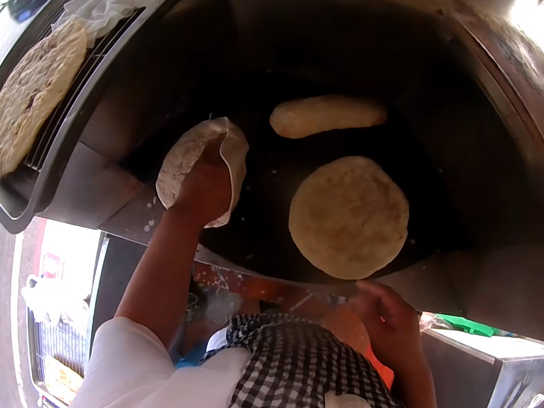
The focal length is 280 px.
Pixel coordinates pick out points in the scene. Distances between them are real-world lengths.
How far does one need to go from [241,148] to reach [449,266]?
43.7cm

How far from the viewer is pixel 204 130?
50.0cm

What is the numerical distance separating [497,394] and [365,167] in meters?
0.856

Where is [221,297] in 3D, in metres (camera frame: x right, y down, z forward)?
(-0.254, 0.448, 1.273)

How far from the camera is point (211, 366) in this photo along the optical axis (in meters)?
0.254

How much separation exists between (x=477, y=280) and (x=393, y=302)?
23.2cm

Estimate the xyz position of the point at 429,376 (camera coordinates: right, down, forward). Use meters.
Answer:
(0.212, 0.232, 0.274)

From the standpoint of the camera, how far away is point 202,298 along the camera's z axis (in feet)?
4.157

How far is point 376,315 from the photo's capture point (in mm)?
321

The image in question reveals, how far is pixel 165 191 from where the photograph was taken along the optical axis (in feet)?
1.575

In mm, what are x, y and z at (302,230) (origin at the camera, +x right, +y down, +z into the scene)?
(49, 43, 442)

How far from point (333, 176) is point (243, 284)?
864 millimetres

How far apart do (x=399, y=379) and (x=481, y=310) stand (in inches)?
9.54

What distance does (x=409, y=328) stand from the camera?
29.0 centimetres

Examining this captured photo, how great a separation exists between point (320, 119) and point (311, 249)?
21.7 cm

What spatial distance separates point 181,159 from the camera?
1.611 feet

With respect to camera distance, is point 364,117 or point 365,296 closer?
point 365,296

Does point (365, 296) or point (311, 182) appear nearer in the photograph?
point (365, 296)

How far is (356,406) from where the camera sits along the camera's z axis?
19.3 centimetres

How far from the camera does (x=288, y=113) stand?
0.454 meters
